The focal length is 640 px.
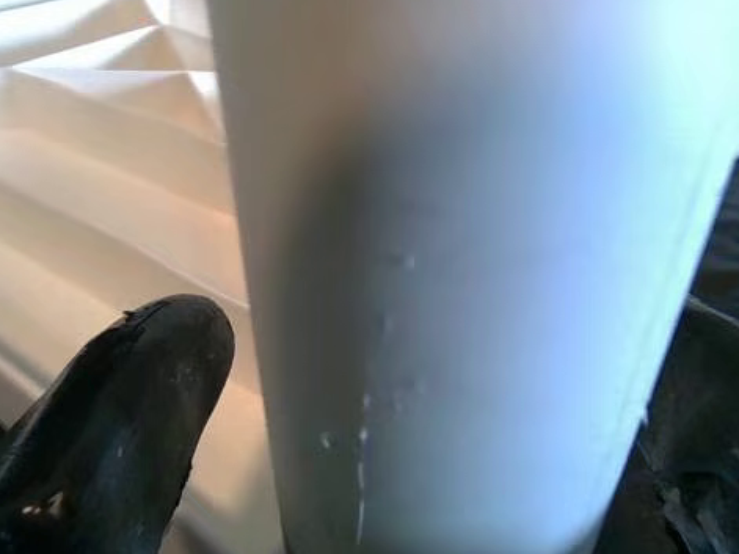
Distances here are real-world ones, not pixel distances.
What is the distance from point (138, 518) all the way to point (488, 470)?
0.039m

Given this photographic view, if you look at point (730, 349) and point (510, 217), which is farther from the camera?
point (730, 349)

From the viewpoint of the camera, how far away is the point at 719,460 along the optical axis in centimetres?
6.9

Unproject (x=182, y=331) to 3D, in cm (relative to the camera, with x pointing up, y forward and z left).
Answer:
(-0.7, 8.6, 2.5)

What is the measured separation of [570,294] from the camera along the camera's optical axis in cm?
5.5

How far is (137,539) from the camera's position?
0.233ft

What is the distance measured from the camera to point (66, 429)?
65mm

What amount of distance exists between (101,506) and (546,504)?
0.148ft

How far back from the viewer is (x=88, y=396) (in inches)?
2.69

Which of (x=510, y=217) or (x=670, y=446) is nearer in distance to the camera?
(x=510, y=217)

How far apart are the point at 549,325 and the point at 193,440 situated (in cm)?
5.5

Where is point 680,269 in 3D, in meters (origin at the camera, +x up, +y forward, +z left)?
(0.001, 0.064, -0.032)

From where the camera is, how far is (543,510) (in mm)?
65

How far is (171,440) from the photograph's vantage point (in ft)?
0.255

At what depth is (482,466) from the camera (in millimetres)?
61

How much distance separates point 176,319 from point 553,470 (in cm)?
5.2

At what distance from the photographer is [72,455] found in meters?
0.063

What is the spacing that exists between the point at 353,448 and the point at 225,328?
0.043 metres

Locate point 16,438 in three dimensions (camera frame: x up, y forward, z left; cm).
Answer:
(-1.7, 6.7, 3.7)
